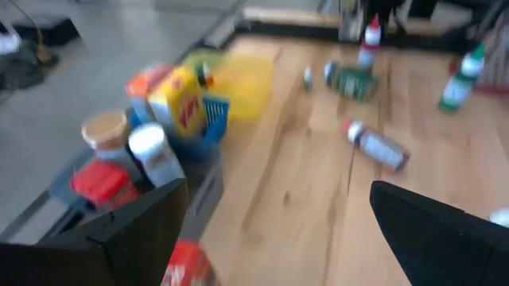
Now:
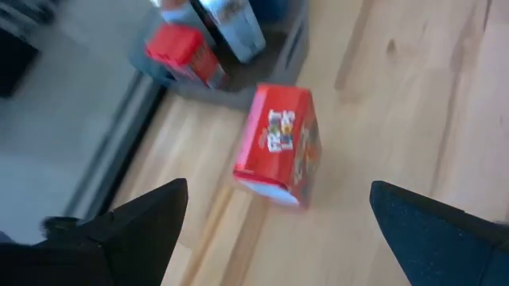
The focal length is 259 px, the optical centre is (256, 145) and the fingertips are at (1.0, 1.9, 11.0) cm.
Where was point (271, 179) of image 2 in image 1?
out of view
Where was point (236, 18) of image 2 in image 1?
[162, 166]
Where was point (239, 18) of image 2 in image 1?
[165, 166]
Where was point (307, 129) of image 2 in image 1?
[200, 278]
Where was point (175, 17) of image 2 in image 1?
[108, 156]
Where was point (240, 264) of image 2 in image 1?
out of view
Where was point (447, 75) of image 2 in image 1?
[325, 228]
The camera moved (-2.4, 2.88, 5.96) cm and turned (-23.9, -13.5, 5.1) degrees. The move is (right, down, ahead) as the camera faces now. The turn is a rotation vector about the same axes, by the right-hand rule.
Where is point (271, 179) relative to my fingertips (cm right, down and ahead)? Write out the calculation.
In image 1: out of view, so can't triangulate
Depth by eye: about 15.4 cm
Right of the camera = (x - centre x) * depth / focal length = (271 - 256) * 15.4 / 259 = 0.9 cm
Down from the camera = (y - centre y) * depth / focal length = (179 - 145) * 15.4 / 259 = 2.0 cm
Offset = (right, down, depth) - fingertips = (0.9, 2.0, 15.4) - (1.0, 1.9, 11.0) = (-0.1, 0.1, 4.4) cm
Between the fingers? no
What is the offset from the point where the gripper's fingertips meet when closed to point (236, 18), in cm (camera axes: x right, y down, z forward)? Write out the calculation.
In image 1: (162, 166)
Lens distortion: small
Without the rotation = (162, 166) rotated by (23.9, 13.5, -5.1) degrees = (222, 62)
Disparity in y = 62 - 18 = 44 px
Pixels from centre = 62 - 145 = -83 px
Depth = (focal length * move down - pixels from centre * move ahead) / disparity = (259 * 2.88 - (-83) * 5.96) / 44 = (745.92 - (-494.68)) / 44 = 1240.6 / 44 = 28.2 cm
Right of the camera: about -2.2 cm
Down from the camera: about -14.0 cm
Offset = (right, down, depth) - fingertips = (-2.2, -14.0, 28.2) - (1.0, 1.9, 11.0) = (-3.2, -15.9, 17.2) cm
Between the fingers? no
